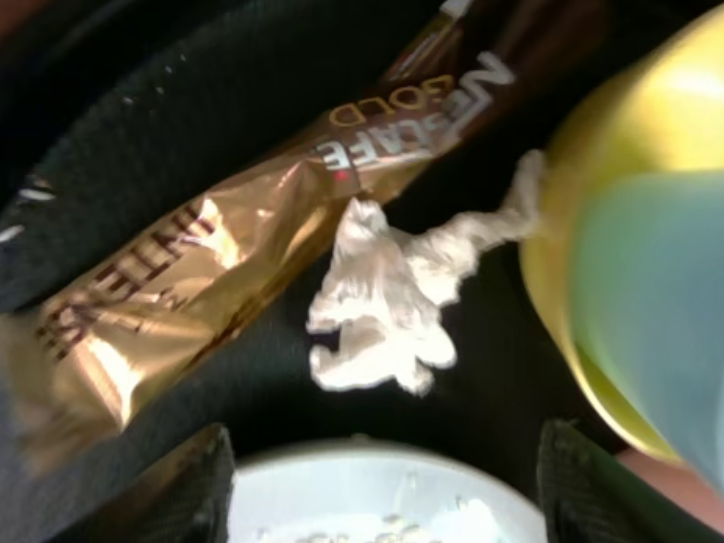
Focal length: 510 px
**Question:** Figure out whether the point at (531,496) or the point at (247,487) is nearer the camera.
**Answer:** point at (247,487)

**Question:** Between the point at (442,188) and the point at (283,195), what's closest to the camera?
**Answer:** point at (283,195)

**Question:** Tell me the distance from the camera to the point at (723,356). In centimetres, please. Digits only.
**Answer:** 7.8

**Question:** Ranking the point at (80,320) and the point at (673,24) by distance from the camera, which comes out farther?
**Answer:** point at (673,24)

